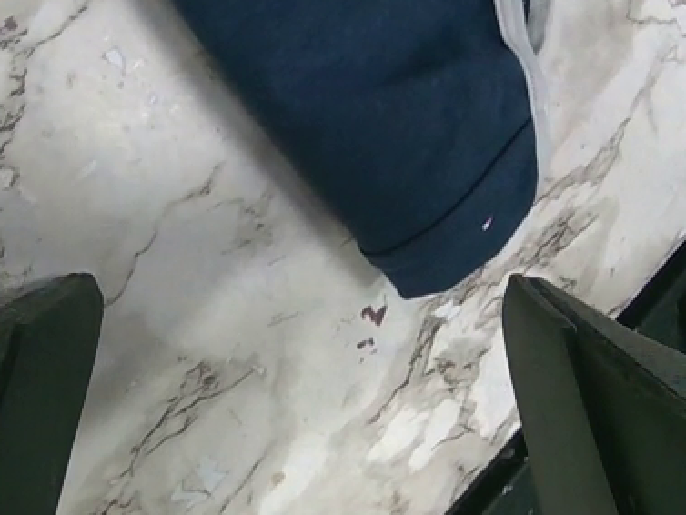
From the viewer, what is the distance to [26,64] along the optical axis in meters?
0.14

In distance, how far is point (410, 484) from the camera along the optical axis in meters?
0.25

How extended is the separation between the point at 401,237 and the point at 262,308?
0.133ft

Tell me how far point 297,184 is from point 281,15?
4.6cm

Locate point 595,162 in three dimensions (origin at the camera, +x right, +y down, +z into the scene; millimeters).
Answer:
(98, -37, 275)

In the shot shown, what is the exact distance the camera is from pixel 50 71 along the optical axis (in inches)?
5.43

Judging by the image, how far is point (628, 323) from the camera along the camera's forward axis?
0.33m

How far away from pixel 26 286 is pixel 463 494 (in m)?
0.19

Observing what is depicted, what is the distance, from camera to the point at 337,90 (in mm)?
167

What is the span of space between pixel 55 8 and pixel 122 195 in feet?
0.14

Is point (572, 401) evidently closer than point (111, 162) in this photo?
Yes

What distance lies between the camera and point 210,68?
160mm

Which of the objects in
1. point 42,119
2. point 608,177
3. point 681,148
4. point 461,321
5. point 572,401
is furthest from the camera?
point 681,148

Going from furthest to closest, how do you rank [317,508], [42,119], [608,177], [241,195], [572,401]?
[608,177]
[317,508]
[241,195]
[42,119]
[572,401]

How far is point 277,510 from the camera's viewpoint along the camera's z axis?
8.24 inches

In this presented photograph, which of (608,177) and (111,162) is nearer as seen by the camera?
(111,162)

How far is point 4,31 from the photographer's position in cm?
13.1

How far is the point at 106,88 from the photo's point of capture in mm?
146

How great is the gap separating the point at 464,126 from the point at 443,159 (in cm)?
1.1

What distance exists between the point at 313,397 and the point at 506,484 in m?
0.12

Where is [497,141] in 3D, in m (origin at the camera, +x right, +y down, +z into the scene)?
(0.042, -0.032, 0.194)

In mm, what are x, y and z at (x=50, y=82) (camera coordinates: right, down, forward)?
(-58, -35, 138)

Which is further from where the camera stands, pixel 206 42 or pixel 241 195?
pixel 241 195
